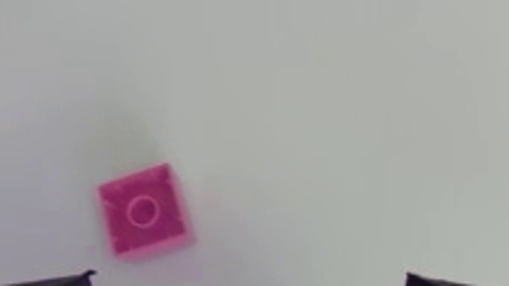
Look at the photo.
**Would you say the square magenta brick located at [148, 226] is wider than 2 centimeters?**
Yes.

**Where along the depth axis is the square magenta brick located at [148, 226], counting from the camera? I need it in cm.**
19.9

